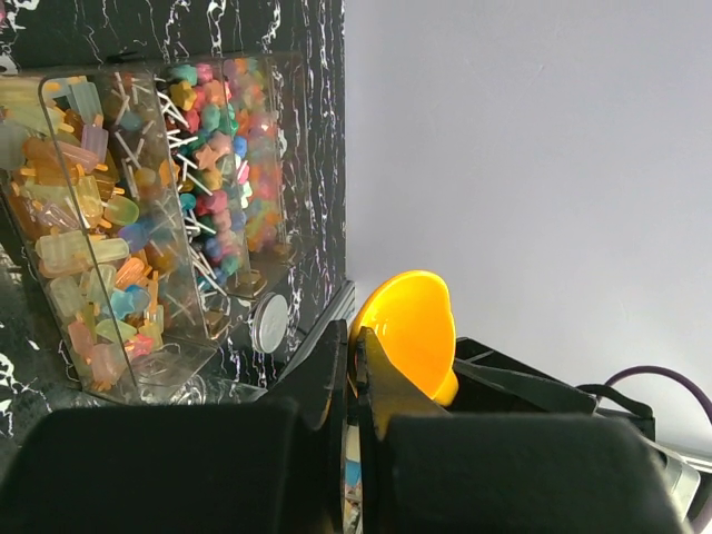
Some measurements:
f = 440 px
Figure out the depth difference between point (x=690, y=151) and the closer point (x=237, y=272)
Tell me briefly.
Answer: Around 22.7cm deeper.
Farther one, point (x=517, y=367) or point (x=476, y=235)? Tell me briefly.
Answer: Point (x=476, y=235), I'd say.
ok so point (x=220, y=316) and point (x=605, y=446), which one is further away from the camera in this shot
Tell me briefly.
Answer: Point (x=220, y=316) lies farther out.
How far back from the lens is point (x=601, y=378)? Tell me briefly.
Answer: That's 90.8cm.
Give an estimate of the distance between point (x=237, y=272) and point (x=601, y=378). Tell me briefly.
Answer: Best guess: 81.4cm.
Tell me the distance between point (x=517, y=367) and point (x=690, y=151). Tell me briefly.
Answer: Roughly 61.7cm.
